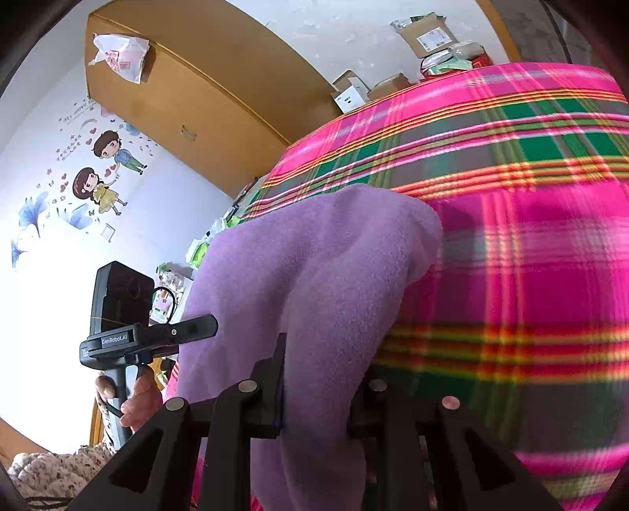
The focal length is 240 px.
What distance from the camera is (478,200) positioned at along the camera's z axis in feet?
0.468

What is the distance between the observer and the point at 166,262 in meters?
1.337

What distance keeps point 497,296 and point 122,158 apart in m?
1.811

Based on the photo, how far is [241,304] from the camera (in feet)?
0.468

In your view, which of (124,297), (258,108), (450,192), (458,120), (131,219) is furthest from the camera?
(131,219)

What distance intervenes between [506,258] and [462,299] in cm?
4.0

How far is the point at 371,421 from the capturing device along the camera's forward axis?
0.219 feet

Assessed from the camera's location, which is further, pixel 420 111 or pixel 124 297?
pixel 420 111

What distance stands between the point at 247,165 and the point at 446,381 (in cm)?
127.8

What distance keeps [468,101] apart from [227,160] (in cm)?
123.7

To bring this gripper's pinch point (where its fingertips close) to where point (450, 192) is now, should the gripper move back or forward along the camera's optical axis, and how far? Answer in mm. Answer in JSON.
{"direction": "forward", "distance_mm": 35}

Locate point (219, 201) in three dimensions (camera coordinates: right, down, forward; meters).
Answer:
(-0.647, -0.517, 1.542)

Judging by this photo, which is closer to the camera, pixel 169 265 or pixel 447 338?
pixel 447 338

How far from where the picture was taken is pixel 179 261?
1.390 metres

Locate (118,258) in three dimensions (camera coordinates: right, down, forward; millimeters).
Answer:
(-1192, -108, 1127)

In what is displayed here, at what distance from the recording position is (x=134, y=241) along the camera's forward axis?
1.192m

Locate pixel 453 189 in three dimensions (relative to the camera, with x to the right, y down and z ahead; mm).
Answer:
(115, -71, 164)

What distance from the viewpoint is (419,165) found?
203mm

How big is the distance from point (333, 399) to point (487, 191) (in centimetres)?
17.6

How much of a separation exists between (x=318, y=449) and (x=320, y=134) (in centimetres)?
52.1

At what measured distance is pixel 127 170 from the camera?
1101 mm

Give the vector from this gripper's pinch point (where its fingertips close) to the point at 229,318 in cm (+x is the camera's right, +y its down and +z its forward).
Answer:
(-5.3, -0.9, 1.6)

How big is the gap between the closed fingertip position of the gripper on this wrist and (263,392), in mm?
53

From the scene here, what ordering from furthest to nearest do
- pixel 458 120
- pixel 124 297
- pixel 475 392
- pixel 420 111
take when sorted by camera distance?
pixel 420 111
pixel 124 297
pixel 458 120
pixel 475 392

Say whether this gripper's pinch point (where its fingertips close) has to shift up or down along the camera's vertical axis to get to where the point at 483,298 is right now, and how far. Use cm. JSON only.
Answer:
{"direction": "up", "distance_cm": 2.3}

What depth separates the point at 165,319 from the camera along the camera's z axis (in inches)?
42.23

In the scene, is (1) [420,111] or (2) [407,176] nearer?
(2) [407,176]
